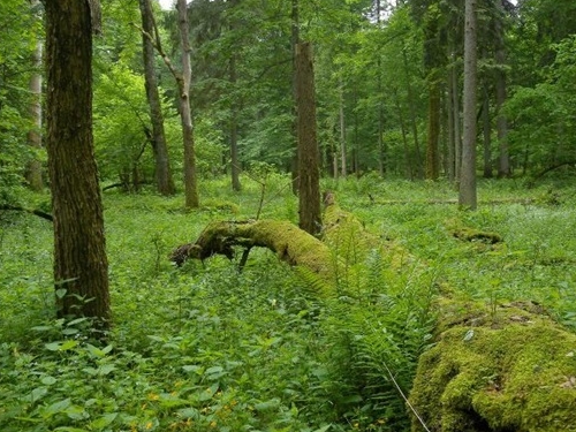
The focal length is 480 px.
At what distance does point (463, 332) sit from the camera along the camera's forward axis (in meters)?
3.08

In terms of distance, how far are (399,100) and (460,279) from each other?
2901cm

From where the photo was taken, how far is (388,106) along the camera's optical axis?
34010 millimetres

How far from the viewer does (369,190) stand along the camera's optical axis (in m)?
20.3

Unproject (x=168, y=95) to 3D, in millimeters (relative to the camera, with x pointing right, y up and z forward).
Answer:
(-8833, 8973, 36217)

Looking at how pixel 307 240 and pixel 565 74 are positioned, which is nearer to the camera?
pixel 307 240

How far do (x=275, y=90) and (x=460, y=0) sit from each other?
9.47 m

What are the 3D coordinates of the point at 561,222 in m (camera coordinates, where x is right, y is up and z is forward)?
(6.20, -0.16, 10.81)

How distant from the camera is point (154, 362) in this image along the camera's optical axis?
369 centimetres

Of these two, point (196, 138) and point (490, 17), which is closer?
point (490, 17)

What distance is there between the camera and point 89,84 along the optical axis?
14.4 ft

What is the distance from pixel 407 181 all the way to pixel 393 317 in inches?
1027

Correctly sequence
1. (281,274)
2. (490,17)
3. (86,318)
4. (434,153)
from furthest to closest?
(434,153)
(490,17)
(281,274)
(86,318)

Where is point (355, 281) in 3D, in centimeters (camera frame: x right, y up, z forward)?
(61, -59, 434)

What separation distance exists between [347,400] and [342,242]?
2.57 m

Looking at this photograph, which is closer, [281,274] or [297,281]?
[297,281]

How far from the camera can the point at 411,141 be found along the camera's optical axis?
40204 mm

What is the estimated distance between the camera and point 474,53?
12.8 meters

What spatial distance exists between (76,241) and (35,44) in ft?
31.9

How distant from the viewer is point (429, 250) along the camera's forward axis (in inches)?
291

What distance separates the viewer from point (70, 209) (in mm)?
4417

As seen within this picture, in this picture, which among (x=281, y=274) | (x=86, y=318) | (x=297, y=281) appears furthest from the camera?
(x=281, y=274)

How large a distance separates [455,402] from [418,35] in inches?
888
